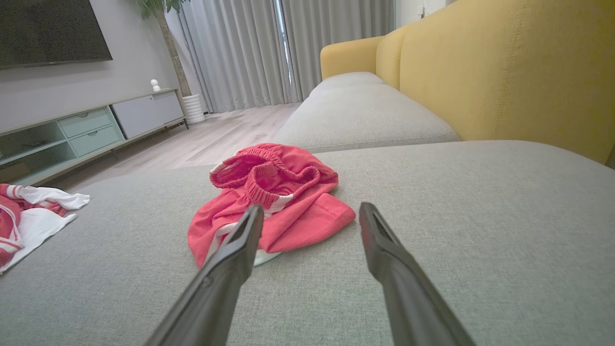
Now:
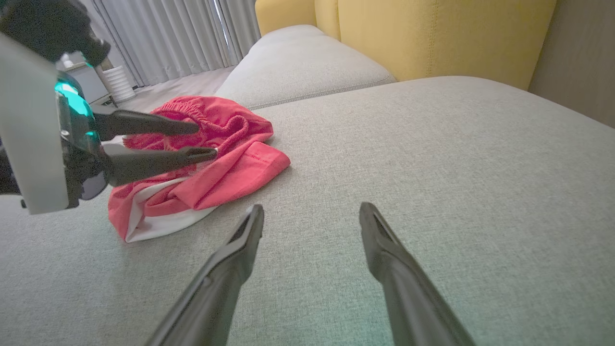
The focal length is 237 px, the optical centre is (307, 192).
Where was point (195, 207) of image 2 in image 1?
[267, 250]
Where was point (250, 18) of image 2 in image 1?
[314, 62]
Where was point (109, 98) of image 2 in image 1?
[183, 120]
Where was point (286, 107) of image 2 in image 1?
[348, 156]
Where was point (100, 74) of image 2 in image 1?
[180, 99]
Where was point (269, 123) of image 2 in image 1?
[336, 174]
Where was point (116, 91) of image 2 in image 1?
[190, 115]
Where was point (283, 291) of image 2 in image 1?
out of view
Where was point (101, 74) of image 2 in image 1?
[181, 99]
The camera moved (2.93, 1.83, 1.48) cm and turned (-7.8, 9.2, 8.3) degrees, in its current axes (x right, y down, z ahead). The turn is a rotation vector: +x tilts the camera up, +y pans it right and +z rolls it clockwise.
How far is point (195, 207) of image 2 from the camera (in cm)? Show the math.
In image 1: (267, 250)
Lens distortion: small
With the camera's turn undone = (267, 250) rotated by (7.8, -9.2, -8.3) degrees = (235, 226)
Shift in x = 235 - 195 = 40 px
Pixels from centre = 235 - 307 = -72 px
Depth = (focal length * move right - pixels from centre * move ahead) / shift = (237 * 2.93 - (-72) * 1.48) / 40 = (694.41 - (-106.56)) / 40 = 800.97 / 40 = 20.0 cm
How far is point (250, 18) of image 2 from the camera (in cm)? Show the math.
In image 1: (314, 62)
Lens distortion: small
With the camera's turn undone = (314, 62) rotated by (7.8, -9.2, -8.3) degrees = (251, 17)
Shift in x = 251 - 250 = 1 px, too small to triangulate
Estimated depth ≈ 307.9 cm
